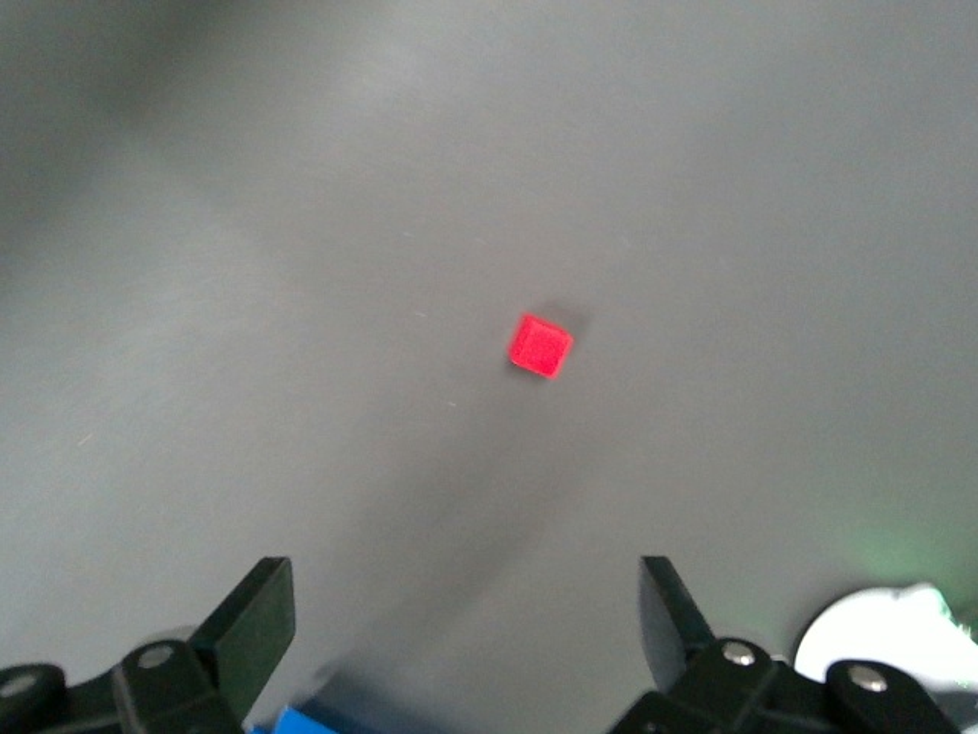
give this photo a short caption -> red block in front of an open gripper
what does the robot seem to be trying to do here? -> it looks like it's lining up to pick up the small red block.
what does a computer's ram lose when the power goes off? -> the data stored in it
open gripper how much for the red cube at (540, 344)? Measure in centimeters. Number only. -> 4.5
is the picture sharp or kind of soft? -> it's kind of soft and a bit blurry overall.
What distance separates the red cube at (540, 344) from the camera? Measure in centimeters. Number only. -> 45.2
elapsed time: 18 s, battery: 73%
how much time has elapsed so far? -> 18 seconds have elapsed.
